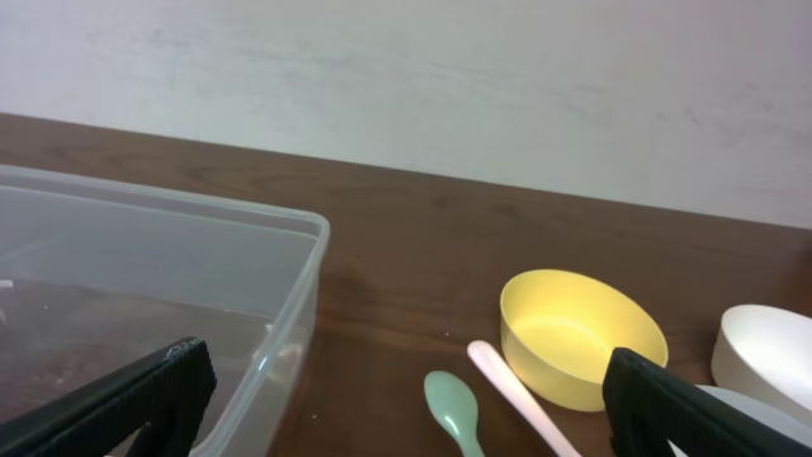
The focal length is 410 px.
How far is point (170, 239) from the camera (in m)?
0.313
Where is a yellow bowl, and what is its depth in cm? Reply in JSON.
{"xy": [571, 319], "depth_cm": 35.5}
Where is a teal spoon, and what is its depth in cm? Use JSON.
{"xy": [449, 395], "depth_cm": 28.3}
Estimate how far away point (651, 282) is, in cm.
43.2
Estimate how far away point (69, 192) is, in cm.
29.9
